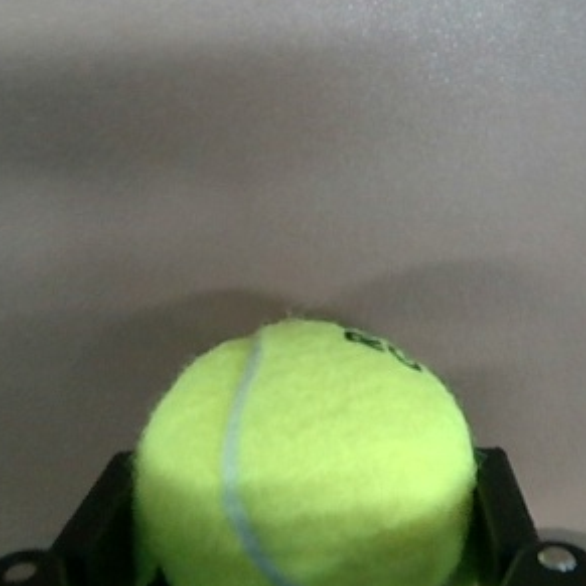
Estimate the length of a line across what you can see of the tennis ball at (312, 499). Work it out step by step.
Actual size ≈ 5.8 cm
Endpoints: (133, 499), (472, 499)
Size in pixels = 472 - 133 = 339 px
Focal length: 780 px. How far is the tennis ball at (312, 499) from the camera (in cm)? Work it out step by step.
Depth = focal length * actual size / size in pixels = 780 * 5.8 / 339 = 13.3 cm
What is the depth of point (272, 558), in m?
0.122
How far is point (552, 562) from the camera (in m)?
0.112
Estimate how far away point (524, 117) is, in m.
0.180
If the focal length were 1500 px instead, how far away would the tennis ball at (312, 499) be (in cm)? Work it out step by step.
Depth = focal length * actual size / size in pixels = 1500 * 5.8 / 339 = 25.7 cm
